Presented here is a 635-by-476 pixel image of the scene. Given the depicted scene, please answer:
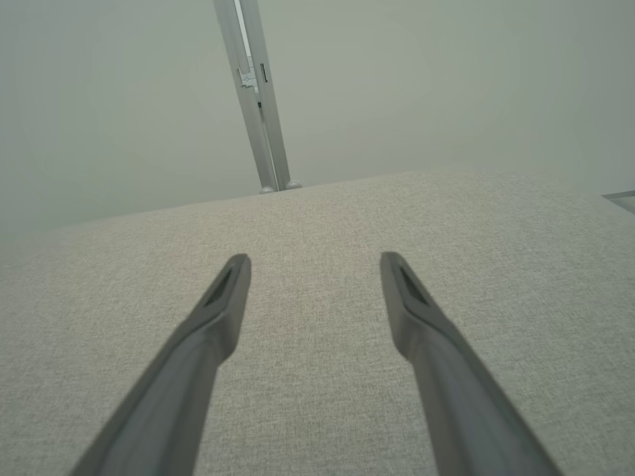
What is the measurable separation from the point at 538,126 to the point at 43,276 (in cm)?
97.0

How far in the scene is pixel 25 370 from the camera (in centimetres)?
23.8

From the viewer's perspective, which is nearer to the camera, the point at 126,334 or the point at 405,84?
the point at 126,334

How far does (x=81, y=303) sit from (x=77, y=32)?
0.60 m

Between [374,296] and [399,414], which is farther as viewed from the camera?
[374,296]

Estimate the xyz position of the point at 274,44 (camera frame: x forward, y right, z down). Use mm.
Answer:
(641, -86, -388)

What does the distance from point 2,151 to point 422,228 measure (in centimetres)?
92.8

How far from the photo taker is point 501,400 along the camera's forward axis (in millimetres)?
62

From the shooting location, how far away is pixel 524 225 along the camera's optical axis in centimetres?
32.6

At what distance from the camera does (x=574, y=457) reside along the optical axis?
0.540ft

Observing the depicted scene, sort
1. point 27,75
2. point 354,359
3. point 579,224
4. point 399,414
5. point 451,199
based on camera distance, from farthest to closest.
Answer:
point 27,75 → point 451,199 → point 579,224 → point 354,359 → point 399,414

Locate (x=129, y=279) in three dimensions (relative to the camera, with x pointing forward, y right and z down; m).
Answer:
(0.316, -0.188, 0.042)

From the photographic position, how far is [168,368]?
66mm

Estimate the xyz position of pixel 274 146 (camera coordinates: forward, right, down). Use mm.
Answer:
(751, -98, -213)

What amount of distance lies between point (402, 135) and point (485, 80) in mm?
201

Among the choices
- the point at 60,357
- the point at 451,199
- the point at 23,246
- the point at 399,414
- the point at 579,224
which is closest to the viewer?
the point at 399,414

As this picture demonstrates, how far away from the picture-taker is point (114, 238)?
15.73 inches

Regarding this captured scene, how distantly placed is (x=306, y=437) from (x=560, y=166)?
933mm

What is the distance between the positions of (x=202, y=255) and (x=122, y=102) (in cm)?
53.8

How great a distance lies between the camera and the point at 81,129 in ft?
2.26

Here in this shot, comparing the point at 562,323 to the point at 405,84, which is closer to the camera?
the point at 562,323

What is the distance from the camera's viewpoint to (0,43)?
1.911 ft

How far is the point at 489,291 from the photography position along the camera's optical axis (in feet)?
0.84
